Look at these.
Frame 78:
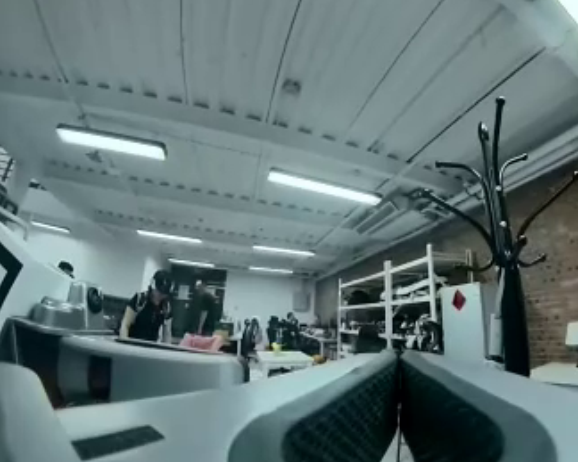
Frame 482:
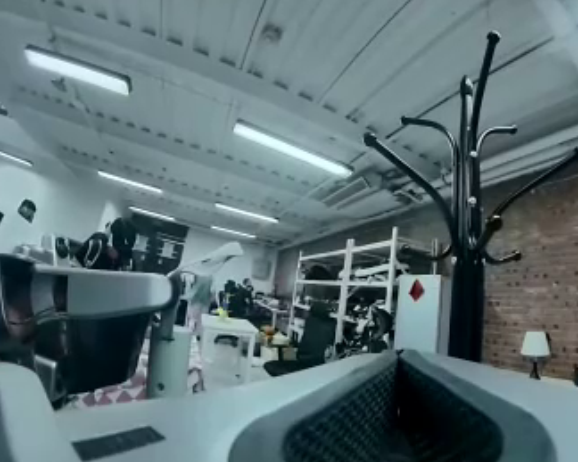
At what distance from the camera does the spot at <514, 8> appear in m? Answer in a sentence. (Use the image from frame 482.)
The distance from the camera to the spot at <514, 8> is 0.85 m.
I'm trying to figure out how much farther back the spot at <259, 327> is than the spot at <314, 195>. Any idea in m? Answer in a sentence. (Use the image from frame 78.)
The depth offset of the spot at <259, 327> relative to the spot at <314, 195> is 2.53 m.
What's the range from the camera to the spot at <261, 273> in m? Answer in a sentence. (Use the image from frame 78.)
The range from the camera to the spot at <261, 273> is 6.59 m.
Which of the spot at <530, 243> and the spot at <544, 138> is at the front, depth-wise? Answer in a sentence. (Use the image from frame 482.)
In the depth comparison of the spot at <530, 243> and the spot at <544, 138>, the closer one is the spot at <544, 138>.
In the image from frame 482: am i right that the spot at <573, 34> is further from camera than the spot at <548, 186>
nope
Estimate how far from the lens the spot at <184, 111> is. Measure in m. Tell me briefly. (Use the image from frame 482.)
The spot at <184, 111> sits 3.13 m from the camera.
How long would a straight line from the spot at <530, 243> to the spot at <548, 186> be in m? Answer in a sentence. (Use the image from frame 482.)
The Euclidean distance from the spot at <530, 243> to the spot at <548, 186> measures 0.55 m.
